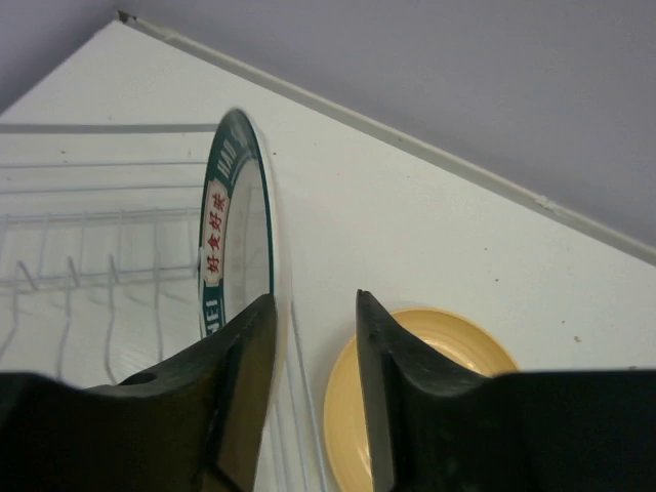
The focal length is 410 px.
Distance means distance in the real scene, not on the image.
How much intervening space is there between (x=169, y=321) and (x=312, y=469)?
0.561 ft

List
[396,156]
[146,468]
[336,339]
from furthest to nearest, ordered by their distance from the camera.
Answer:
[396,156], [336,339], [146,468]

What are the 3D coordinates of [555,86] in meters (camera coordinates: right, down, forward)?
(0.233, -0.168, 0.414)

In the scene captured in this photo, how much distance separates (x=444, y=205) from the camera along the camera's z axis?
1.575 ft

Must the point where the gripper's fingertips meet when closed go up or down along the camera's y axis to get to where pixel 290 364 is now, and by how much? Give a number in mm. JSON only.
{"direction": "down", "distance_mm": 82}

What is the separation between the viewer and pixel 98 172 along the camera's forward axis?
1.313 ft

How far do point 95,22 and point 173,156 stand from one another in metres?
0.240

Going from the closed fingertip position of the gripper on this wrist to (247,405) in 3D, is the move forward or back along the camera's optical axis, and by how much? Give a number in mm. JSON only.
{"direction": "back", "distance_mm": 50}

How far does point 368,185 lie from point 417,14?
0.180 m

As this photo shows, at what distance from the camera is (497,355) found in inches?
15.06

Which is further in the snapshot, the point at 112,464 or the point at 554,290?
the point at 554,290

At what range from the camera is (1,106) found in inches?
16.76

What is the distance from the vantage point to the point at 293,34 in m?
0.474

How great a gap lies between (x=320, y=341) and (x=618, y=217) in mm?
430

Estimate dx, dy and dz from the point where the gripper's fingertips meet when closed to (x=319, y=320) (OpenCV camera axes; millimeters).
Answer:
(-5, 47, 231)

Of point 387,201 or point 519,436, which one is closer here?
point 519,436

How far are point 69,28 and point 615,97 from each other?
1.994ft

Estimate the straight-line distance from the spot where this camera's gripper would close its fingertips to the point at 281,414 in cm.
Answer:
22.2

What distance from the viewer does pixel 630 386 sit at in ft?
0.108

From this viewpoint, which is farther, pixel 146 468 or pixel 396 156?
pixel 396 156

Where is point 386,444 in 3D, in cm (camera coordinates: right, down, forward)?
(1.0, 3.4, 7.1)

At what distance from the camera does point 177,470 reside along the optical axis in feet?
0.204

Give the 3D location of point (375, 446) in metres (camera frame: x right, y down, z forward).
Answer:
(0.010, 0.045, 0.092)

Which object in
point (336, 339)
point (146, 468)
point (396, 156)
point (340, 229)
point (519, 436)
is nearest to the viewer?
point (519, 436)

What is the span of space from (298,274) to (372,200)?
0.128 metres

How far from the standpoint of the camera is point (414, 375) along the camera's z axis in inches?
2.92

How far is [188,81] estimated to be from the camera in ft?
1.579
